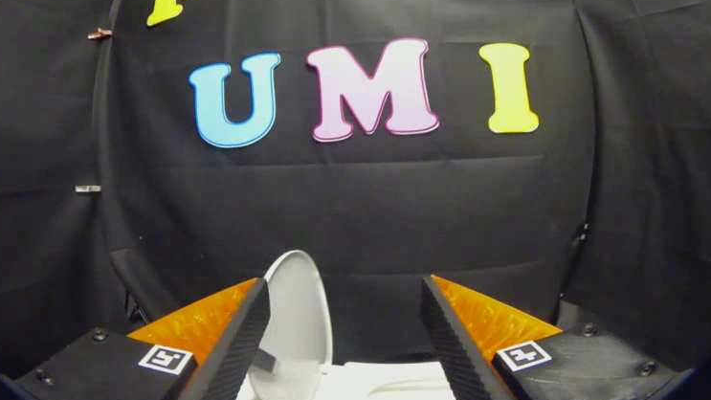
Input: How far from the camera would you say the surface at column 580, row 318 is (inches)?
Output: 33.1 in
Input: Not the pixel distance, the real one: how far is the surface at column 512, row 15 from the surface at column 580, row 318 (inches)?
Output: 47.3 in
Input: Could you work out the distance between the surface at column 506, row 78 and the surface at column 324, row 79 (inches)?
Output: 20.8 in
